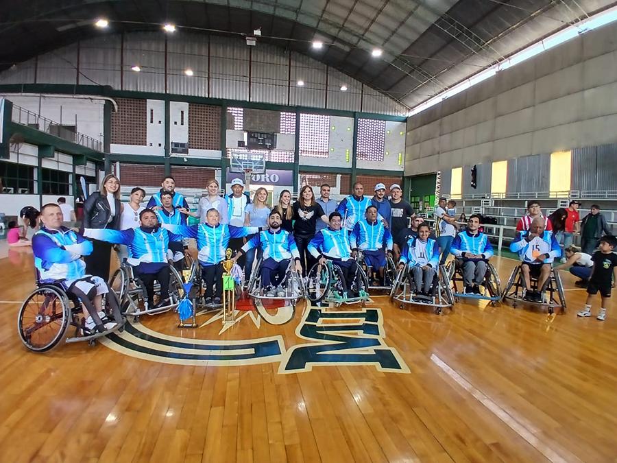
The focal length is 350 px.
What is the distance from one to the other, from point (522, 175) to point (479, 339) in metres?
10.5

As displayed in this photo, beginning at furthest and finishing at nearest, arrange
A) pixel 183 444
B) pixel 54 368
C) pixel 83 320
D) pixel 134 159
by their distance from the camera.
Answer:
pixel 134 159 → pixel 83 320 → pixel 54 368 → pixel 183 444

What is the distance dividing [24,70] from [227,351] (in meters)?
19.9

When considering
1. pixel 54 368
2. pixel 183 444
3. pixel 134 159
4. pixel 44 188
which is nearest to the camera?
pixel 183 444

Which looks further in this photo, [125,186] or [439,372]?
[125,186]

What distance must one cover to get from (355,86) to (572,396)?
18.3 meters

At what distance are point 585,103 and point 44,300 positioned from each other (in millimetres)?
12319

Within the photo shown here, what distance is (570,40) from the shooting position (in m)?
9.70

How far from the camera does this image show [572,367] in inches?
96.7

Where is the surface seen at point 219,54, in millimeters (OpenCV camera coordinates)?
(-4275, -8451, 16578)

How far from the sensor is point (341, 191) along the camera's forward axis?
60.3 ft

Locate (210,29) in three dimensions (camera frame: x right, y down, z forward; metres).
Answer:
(-4.19, -8.65, 14.88)

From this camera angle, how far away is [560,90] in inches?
399

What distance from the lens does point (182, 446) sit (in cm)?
155

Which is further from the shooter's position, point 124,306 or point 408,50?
point 408,50

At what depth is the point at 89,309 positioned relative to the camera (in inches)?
99.3

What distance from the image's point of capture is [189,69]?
16406 millimetres

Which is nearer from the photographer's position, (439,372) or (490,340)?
(439,372)

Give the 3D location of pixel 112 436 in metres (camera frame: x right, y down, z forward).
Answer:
(-0.90, 0.94, 1.60)

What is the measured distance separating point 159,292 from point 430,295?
2908mm

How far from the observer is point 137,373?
222cm

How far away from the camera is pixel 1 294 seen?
13.5ft

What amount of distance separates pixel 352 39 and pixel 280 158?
6214 mm
